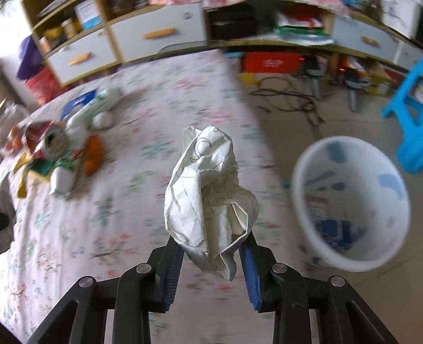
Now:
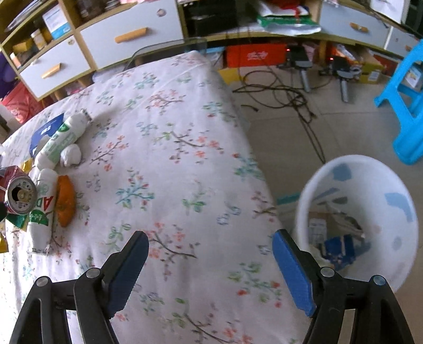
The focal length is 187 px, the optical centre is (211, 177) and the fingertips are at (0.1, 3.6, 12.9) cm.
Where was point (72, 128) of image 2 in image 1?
[107, 99]
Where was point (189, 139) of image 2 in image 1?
[208, 111]
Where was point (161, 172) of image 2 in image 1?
[183, 133]
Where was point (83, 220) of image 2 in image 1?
[107, 170]
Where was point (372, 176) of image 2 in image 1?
[365, 159]
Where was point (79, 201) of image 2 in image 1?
[106, 155]
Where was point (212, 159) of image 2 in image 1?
[227, 126]
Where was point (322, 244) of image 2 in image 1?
[320, 224]
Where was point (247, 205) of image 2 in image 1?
[252, 161]
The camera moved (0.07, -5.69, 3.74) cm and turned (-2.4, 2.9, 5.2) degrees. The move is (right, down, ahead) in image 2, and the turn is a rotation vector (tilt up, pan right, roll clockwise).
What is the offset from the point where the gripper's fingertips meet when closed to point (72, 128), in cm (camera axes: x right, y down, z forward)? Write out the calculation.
Same point in image 1: (107, 99)
Lens distortion: too large to triangulate
Estimated depth ≈ 21.2 cm
Right of the camera ≈ -20.4 cm
Down from the camera ≈ -7.1 cm
Offset = (right, down, depth) - fingertips = (-20.4, -7.1, 21.2) - (0.1, 3.6, 12.9) = (-20.5, -10.7, 8.3) cm
Between the fingers? no
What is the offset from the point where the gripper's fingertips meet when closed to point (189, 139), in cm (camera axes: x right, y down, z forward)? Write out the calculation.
Same point in image 1: (208, 111)
Lens distortion: small
Corrected for the turn = (208, 111) rotated by (2.4, -2.9, -5.2) degrees = (192, 103)
Parallax in y = 103 - 139 = -36 px
Pixels from centre = 103 - 177 = -74 px
Depth = (focal length × move down - pixels from centre × move ahead) / parallax = (187 × (-5.69) - (-74) × 3.74) / (-36) = (-1064.03 - (-276.76)) / (-36) = -787.27 / (-36) = 21.9 cm
Right of the camera = (x - centre x) × depth / focal length = (189 - 211) × 21.9 / 187 = -2.6 cm
Down from the camera = (y - centre y) × depth / focal length = (139 - 177) × 21.9 / 187 = -4.5 cm
Offset = (right, down, depth) - fingertips = (-2.6, -4.5, 21.9) - (0.1, 3.6, 12.9) = (-2.7, -8.1, 9.0) cm
Between the fingers? no
